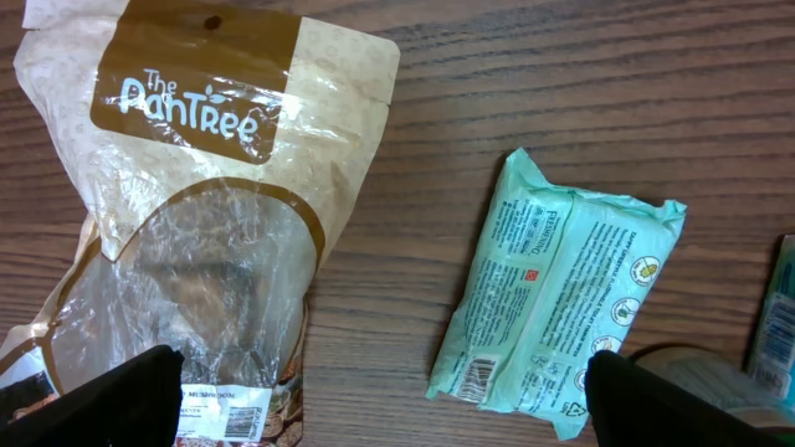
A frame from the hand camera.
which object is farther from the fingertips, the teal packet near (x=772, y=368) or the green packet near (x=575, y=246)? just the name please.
the teal packet
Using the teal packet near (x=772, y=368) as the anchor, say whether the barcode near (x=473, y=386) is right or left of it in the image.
left
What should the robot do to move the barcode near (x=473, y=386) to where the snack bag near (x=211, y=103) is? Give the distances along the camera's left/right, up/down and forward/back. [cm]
11.1 centimeters to the left, 12.5 centimeters up, 3.0 centimeters back
